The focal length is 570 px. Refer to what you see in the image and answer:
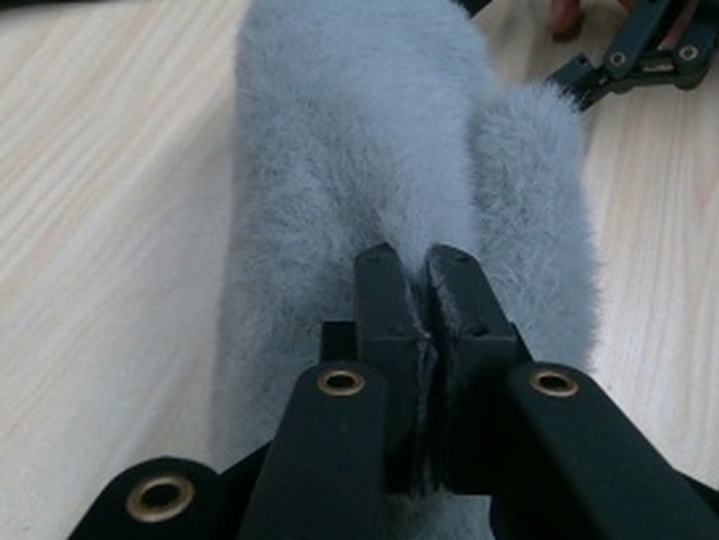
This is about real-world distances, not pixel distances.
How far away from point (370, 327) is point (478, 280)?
23 mm

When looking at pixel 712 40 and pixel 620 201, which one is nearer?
pixel 712 40

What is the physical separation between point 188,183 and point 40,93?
7.1 centimetres

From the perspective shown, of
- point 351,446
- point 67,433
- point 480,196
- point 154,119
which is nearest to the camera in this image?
point 351,446

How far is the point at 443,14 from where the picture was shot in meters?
0.177

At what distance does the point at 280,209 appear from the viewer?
13.7cm

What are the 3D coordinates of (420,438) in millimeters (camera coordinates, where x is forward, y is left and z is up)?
(86, -9, -25)

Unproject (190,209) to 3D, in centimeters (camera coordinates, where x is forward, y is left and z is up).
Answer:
(20.5, 6.0, 2.2)

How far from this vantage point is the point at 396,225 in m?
0.122

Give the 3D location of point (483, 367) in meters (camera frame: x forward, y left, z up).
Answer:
(0.079, -0.017, -0.013)

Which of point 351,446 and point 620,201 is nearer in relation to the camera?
point 351,446

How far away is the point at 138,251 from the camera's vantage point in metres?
0.194

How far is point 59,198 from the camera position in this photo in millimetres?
199

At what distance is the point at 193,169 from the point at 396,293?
0.145 metres

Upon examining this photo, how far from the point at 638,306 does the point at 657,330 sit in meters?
0.010

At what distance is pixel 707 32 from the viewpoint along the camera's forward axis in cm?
19.2

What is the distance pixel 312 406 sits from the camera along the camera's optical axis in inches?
2.68

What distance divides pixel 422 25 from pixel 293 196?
0.247ft

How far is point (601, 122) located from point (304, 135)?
6.63 inches

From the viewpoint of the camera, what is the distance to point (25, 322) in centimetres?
17.7

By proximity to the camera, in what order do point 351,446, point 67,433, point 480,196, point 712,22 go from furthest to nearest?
point 712,22 → point 67,433 → point 480,196 → point 351,446

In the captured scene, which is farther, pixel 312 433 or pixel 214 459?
pixel 214 459

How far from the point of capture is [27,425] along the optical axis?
16.3cm
